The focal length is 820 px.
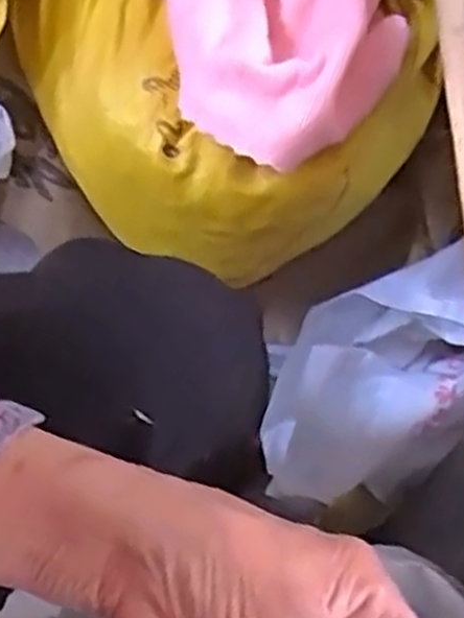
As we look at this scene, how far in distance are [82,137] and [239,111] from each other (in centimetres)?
12.3

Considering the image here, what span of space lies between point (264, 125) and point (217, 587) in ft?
0.960

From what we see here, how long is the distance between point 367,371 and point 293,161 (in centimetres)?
22.0

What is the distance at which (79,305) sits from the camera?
0.369 meters

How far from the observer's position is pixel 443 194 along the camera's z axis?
0.588m

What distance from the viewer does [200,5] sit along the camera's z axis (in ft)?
1.630

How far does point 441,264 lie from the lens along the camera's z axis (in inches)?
22.19

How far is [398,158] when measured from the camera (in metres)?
0.531

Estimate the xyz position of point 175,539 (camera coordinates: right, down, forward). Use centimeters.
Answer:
(-1.8, 7.4, 25.9)

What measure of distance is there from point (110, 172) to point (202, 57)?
0.323 ft

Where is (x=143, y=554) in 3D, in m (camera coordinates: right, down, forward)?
(-0.029, 0.081, 0.262)

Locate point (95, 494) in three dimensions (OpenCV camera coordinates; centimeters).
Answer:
(-4.6, 6.3, 27.3)

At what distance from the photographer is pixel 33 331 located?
35.9cm

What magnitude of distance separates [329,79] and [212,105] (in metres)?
0.068

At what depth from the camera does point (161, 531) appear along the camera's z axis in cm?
26.1

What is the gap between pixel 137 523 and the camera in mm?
265

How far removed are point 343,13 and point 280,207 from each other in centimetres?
11.6

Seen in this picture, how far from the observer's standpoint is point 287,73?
1.541 ft
